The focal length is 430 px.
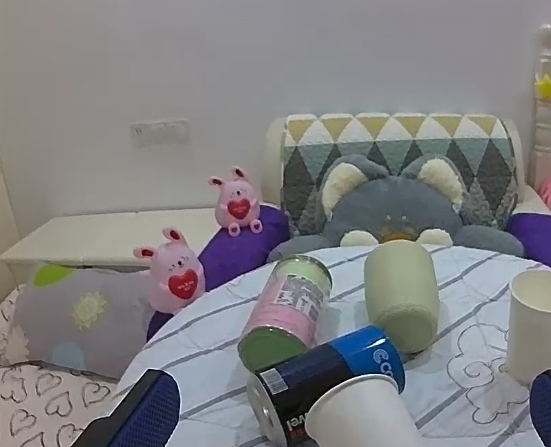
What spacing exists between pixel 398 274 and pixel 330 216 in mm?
669

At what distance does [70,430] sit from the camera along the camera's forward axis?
82.1cm

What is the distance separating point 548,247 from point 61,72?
1707 mm

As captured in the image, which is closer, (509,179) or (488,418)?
(488,418)

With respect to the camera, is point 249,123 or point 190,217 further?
point 190,217

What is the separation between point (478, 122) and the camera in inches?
43.03

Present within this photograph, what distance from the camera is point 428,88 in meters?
1.161

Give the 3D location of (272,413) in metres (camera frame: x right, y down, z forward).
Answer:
(-0.006, 0.129, 0.270)

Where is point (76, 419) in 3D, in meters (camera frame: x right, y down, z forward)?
(-0.490, 0.444, 0.852)

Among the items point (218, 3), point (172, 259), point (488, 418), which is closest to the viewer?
point (488, 418)

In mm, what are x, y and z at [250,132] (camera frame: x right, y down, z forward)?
(-86, -295, 1357)

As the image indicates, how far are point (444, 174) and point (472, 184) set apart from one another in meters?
0.113

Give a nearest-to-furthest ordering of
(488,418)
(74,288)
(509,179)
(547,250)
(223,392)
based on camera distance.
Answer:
1. (488,418)
2. (223,392)
3. (547,250)
4. (509,179)
5. (74,288)

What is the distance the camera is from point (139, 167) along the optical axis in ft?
4.962

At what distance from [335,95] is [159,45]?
2.029 feet

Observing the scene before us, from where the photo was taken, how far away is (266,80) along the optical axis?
1.276 meters

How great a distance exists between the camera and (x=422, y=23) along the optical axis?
1088 millimetres

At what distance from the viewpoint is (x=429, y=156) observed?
41.22 inches

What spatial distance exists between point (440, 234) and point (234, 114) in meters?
0.763

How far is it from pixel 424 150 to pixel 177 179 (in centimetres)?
85.6

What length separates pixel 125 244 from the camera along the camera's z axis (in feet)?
4.318

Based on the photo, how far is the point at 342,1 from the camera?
1120 millimetres

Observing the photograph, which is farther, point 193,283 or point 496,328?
point 193,283
